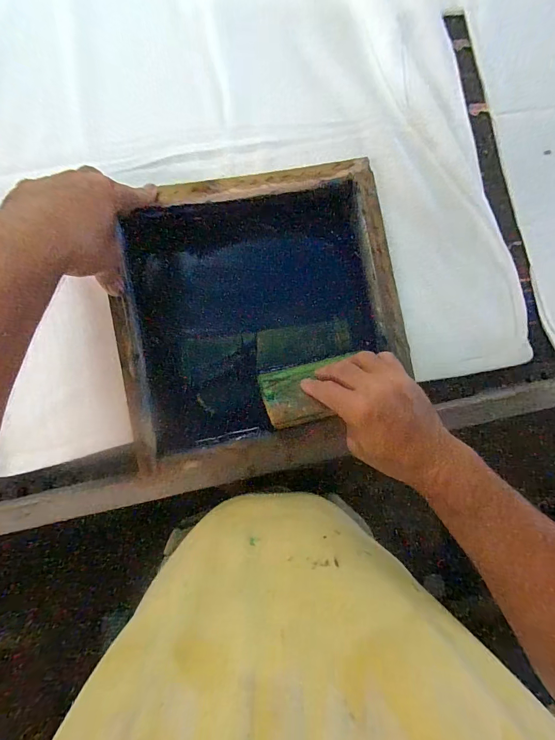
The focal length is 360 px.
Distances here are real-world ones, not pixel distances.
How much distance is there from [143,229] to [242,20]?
33.6cm

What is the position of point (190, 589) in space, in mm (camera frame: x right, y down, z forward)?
(-71, 180, 294)

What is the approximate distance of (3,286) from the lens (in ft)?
0.79

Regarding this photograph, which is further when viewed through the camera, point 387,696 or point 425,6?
point 425,6

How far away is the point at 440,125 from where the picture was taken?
1.622ft

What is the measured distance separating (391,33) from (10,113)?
1.705 feet

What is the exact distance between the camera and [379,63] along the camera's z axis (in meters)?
0.49

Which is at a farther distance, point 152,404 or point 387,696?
point 152,404

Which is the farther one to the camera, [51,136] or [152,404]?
[51,136]

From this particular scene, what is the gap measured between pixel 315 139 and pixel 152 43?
0.25 meters

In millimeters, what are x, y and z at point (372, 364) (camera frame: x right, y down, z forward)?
(96, -6, 364)

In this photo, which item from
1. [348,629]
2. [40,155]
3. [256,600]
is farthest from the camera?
[40,155]

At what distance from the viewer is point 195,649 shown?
23.2cm

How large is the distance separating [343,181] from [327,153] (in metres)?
0.09

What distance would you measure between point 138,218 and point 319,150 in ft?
0.89

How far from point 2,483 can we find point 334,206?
0.52 m

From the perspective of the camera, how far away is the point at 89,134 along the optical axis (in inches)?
18.96

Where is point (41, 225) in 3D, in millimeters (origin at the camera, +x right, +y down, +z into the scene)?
(-175, -107, 265)

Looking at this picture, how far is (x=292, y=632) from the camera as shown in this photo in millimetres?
241

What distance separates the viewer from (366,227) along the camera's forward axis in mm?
440

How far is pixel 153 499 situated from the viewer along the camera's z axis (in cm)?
46.1

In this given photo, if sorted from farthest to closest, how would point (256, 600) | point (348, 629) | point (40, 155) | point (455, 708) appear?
point (40, 155)
point (256, 600)
point (348, 629)
point (455, 708)

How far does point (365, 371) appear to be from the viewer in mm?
355
